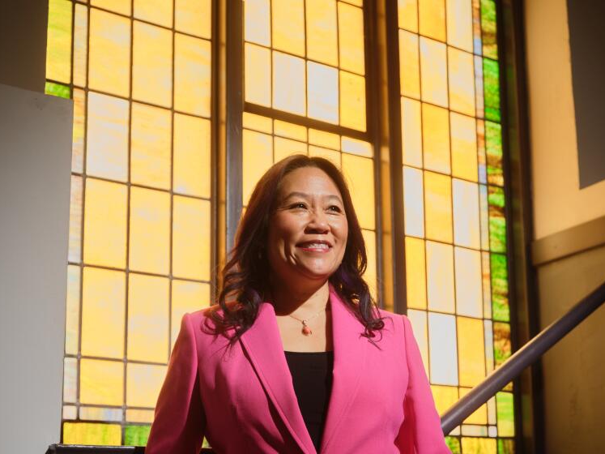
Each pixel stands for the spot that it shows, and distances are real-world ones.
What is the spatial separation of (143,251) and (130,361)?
54cm

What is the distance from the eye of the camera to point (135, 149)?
4.74 metres

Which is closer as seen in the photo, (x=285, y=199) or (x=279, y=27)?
(x=285, y=199)

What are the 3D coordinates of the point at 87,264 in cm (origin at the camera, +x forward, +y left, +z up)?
(448, 100, -18)

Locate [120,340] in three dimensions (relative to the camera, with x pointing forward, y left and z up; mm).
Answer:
(4492, 853, -533)

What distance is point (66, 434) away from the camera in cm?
426

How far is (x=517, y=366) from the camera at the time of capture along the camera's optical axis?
3.36 m

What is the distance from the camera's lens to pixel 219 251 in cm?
488

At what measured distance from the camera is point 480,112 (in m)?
6.09

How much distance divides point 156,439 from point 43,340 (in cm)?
50

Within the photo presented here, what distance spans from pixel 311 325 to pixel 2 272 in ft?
2.60

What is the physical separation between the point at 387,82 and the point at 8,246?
11.9 feet

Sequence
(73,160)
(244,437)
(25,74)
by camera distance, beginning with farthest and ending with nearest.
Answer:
(73,160) → (25,74) → (244,437)

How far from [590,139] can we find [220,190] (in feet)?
7.43

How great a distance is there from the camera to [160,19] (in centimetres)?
498

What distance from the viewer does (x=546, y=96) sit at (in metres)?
5.95

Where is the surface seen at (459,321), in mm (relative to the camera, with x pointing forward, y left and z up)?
(5684, -932, -560)

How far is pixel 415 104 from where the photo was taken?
19.0 feet

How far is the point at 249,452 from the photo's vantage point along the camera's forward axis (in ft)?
6.56

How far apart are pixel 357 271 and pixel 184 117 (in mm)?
2827

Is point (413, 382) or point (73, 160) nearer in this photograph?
point (413, 382)

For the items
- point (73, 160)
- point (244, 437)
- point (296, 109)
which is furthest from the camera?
point (296, 109)

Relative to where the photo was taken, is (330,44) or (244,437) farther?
(330,44)
